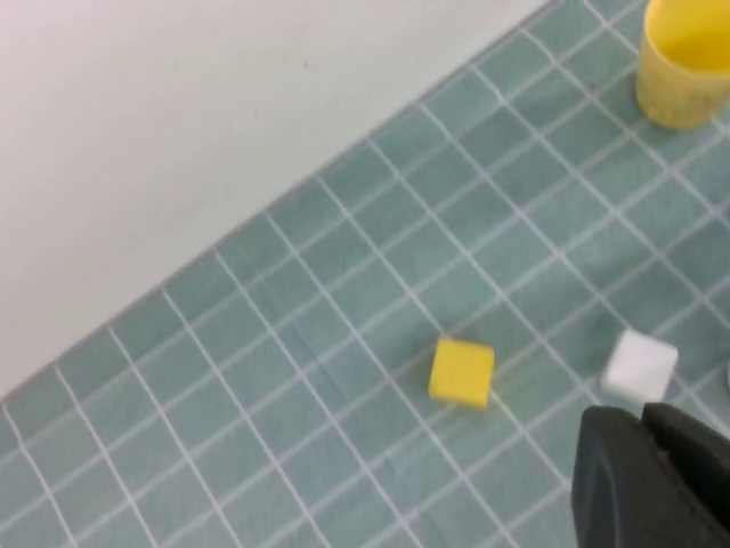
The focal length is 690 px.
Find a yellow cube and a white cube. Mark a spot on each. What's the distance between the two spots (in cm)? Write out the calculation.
Yellow cube: at (462, 368), depth ~ 43.2 cm
White cube: at (642, 362), depth ~ 42.2 cm
Difference across the image ~ 10.7 cm
Depth difference = 43.2 - 42.2 = 1.0 cm
Straight-line distance = sqrt(difference across the image**2 + depth difference**2) = sqrt(10.7**2 + 1.0**2) = 10.7 cm
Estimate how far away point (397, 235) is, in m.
0.511
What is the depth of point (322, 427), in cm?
47.3
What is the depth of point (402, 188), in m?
0.523
